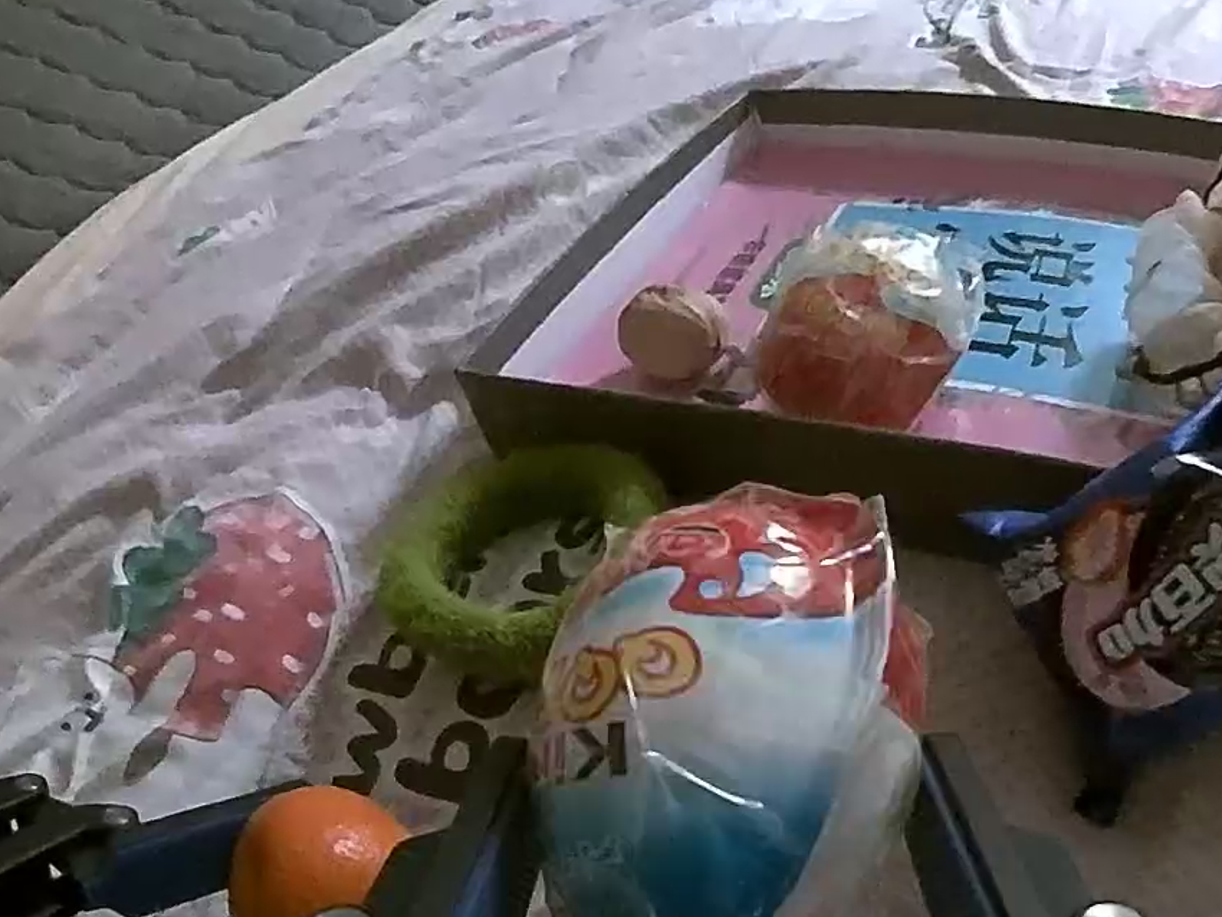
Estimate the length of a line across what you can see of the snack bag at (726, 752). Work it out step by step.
Actual span ≈ 4.4 cm
Opposite edges: (537, 735), (918, 771)
Span in the image = √((918 − 537)² + (771 − 735)²) = 383 px
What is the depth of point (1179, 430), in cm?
15.2
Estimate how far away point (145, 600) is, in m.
0.248
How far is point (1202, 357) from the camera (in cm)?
20.0
